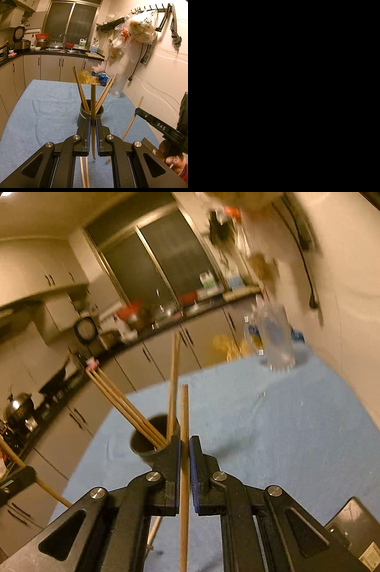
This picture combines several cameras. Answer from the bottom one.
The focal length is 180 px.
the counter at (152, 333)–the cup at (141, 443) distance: 1336 millimetres.
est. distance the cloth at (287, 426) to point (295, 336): 659 millimetres.
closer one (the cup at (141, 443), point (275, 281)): The cup at (141, 443).
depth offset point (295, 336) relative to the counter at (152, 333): -719 millimetres.
